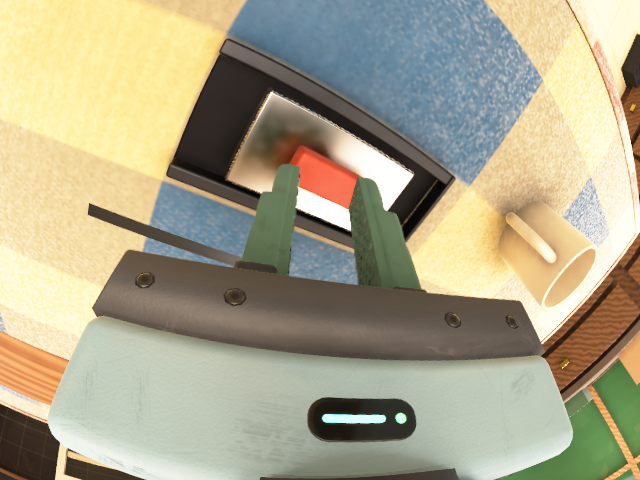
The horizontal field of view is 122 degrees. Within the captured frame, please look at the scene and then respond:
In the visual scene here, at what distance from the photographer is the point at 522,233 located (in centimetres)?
22.1

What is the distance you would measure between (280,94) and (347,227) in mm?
101

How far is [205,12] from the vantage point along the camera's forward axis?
125 mm

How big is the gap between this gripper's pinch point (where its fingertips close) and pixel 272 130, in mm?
46

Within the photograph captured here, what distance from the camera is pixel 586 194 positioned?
0.28 m

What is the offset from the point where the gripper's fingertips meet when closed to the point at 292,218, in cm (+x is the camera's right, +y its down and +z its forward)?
(-1.3, 1.9, -4.3)

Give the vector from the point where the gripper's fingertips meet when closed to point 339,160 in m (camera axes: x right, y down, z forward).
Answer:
(0.009, -0.022, 0.027)

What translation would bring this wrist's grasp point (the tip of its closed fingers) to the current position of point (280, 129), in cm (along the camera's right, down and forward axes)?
(-2.5, -3.5, 0.8)

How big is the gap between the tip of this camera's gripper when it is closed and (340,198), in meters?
0.03

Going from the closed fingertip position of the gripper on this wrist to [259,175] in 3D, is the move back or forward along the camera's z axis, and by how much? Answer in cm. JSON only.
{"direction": "forward", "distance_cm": 2.2}

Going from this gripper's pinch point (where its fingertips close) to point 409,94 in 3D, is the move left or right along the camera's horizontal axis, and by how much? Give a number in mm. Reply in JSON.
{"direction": "right", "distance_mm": 57}

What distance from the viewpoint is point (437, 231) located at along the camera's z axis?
0.26m

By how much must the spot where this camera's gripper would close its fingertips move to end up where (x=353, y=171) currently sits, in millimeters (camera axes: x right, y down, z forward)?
(18, -16, 33)

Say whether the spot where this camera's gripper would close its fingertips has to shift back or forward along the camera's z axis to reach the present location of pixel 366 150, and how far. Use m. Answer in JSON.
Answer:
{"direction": "forward", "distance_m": 0.026}

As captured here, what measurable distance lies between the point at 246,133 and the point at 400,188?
0.11m

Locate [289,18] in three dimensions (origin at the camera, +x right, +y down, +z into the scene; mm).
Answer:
(-17, -125, 137)

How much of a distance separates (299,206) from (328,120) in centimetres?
5.8

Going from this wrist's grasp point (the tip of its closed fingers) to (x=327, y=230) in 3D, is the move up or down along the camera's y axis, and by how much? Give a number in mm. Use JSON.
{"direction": "down", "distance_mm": 20}

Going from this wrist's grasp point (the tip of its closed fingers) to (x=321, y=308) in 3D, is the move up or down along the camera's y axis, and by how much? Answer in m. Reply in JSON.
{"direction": "down", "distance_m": 0.041}

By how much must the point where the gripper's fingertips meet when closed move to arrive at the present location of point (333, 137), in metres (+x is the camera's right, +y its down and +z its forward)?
(0.005, -0.033, 0.017)
